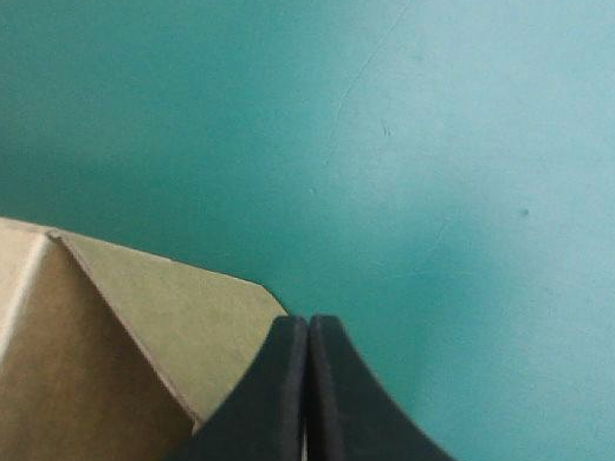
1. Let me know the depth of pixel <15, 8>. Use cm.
33.0 centimetres
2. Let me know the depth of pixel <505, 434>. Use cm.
28.4 centimetres
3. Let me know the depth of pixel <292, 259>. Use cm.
30.3 centimetres
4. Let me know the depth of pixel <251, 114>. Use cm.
30.3 centimetres
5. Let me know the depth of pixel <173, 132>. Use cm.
31.3 centimetres
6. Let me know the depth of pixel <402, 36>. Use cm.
28.4 centimetres
